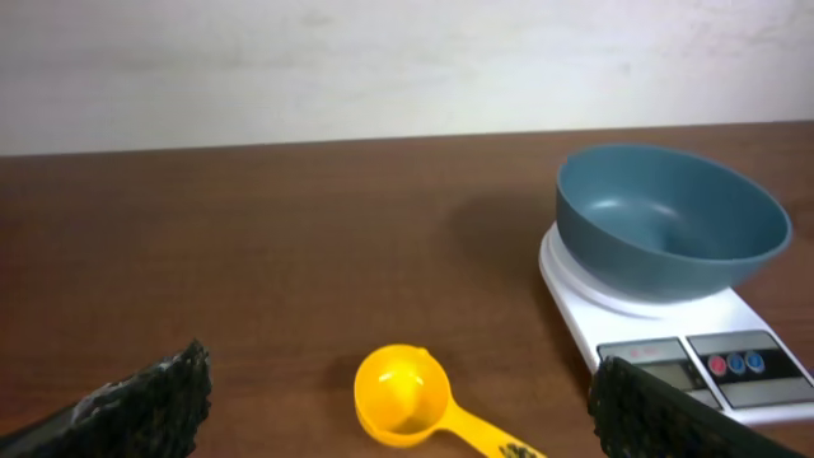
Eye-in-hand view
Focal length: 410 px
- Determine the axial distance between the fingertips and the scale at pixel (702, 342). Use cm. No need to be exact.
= 17
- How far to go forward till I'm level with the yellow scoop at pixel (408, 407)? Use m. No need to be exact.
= 0.14
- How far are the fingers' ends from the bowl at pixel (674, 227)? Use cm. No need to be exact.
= 39
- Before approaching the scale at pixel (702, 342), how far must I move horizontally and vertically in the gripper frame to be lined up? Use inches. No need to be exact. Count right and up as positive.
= (9, -6)
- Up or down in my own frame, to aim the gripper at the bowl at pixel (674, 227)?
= down
